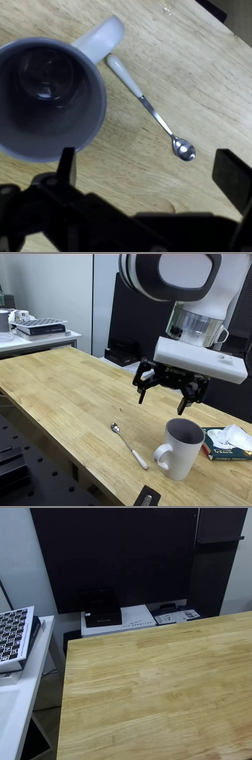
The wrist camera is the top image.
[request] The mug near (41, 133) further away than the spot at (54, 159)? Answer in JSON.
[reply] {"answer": true}
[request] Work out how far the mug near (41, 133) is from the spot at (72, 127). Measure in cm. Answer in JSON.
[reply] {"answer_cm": 2.7}
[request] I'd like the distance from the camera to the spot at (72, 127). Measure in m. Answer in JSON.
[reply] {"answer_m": 0.210}
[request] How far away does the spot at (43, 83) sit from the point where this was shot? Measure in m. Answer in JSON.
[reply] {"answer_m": 0.271}
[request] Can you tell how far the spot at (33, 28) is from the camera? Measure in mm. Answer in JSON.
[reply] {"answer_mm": 258}
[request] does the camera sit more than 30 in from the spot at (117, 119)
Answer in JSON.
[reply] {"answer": false}
